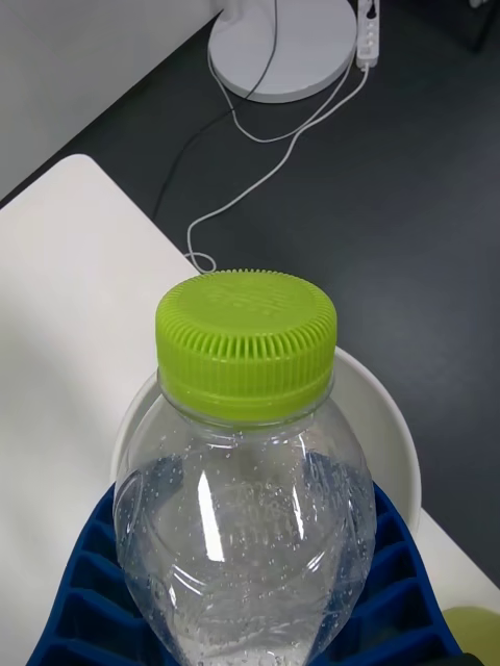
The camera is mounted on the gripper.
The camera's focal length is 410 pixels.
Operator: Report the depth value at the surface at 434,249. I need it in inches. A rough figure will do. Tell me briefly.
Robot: Looking through the camera, the surface at 434,249 is about 51 inches away.
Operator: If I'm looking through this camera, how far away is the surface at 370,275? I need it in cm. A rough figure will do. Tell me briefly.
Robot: The surface at 370,275 has a depth from the camera of 130 centimeters.
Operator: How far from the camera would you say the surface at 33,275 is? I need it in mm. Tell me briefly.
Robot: Looking through the camera, the surface at 33,275 is about 610 millimeters away.
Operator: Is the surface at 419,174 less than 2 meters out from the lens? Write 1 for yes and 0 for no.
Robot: 1
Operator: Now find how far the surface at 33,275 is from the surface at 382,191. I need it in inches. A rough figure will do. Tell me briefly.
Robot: The surface at 382,191 and the surface at 33,275 sit about 46 inches from each other.
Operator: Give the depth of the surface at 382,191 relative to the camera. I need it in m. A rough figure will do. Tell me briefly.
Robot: The range from the camera to the surface at 382,191 is 1.37 meters.
